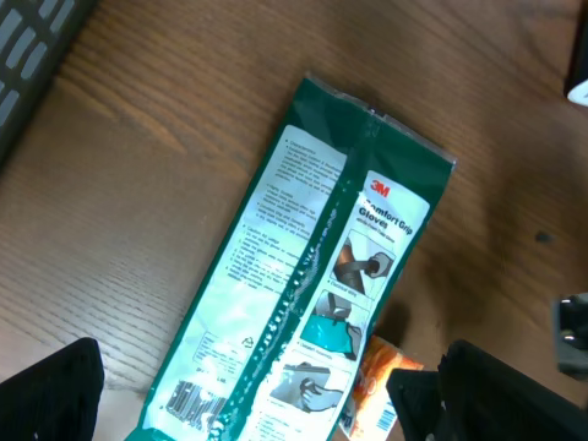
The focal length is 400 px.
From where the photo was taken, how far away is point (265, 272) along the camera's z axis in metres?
0.279

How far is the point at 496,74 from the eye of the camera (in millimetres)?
366

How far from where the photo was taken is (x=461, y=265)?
1.172 feet

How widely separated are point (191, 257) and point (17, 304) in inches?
5.38

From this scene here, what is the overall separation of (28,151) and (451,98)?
0.353m

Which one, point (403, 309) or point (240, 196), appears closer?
point (240, 196)

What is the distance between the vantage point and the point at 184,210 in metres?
0.314

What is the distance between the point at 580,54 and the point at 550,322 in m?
0.242

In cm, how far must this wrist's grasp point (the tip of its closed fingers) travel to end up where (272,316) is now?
18.7

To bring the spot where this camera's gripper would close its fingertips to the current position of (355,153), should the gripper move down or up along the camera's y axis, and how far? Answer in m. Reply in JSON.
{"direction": "up", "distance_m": 0.083}

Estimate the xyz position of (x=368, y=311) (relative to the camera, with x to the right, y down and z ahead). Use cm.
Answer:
(5.4, 6.8, 29.9)

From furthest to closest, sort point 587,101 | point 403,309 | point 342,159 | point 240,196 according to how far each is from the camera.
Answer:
1. point 587,101
2. point 403,309
3. point 240,196
4. point 342,159

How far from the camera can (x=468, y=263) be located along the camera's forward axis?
14.12 inches

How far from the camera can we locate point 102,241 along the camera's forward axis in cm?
30.2

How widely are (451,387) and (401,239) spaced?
22.1 centimetres

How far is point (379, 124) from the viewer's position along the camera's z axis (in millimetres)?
305

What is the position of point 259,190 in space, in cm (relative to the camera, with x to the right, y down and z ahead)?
(-2.5, -2.1, 28.4)

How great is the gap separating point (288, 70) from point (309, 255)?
157mm

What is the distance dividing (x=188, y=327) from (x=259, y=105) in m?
0.183

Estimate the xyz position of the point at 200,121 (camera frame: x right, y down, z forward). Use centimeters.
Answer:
(-7.6, -8.0, 31.7)

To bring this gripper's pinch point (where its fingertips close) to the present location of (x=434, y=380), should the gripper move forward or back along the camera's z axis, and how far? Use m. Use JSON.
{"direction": "forward", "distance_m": 0.137}

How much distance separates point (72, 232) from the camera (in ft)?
0.978

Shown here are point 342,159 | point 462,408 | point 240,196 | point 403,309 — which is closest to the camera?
point 462,408

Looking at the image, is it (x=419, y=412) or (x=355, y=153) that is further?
(x=355, y=153)

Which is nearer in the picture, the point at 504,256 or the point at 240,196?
the point at 240,196

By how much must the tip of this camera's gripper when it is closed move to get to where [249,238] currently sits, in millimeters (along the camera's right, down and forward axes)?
(-25, -21, 185)

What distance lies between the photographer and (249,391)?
0.279 meters
